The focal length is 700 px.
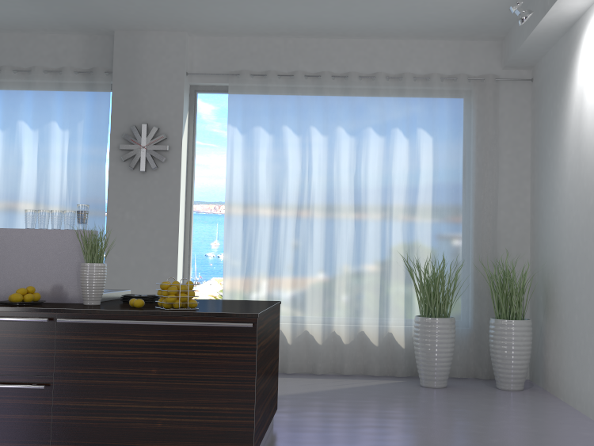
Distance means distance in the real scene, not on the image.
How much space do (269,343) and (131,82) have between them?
4.01m

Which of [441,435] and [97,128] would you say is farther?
[97,128]

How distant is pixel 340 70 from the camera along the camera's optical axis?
24.2 ft

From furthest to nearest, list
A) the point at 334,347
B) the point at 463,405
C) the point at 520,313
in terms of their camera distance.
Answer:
the point at 334,347, the point at 520,313, the point at 463,405

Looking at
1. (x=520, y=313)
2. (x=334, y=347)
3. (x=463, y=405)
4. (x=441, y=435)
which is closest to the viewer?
(x=441, y=435)

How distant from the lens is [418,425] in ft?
16.3

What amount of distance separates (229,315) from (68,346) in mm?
882

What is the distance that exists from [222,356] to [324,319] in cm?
342

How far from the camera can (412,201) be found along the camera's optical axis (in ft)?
23.5

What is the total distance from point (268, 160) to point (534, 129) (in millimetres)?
2740

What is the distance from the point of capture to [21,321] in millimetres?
3829

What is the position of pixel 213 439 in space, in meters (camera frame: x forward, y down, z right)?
(3.76, 1.15, -0.44)

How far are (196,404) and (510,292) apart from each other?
150 inches

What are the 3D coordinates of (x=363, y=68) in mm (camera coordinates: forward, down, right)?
(7353, -1624, 696)

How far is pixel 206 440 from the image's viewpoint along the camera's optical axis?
12.4 feet

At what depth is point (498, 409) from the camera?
18.2 ft

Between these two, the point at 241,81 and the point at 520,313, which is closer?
the point at 520,313

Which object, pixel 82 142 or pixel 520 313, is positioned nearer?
pixel 520 313

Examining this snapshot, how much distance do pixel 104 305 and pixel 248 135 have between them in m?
3.47

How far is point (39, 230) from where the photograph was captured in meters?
4.38

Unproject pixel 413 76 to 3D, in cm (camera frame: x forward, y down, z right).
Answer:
(722, -152, 120)

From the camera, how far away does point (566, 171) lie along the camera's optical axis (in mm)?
5952

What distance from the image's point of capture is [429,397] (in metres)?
6.01
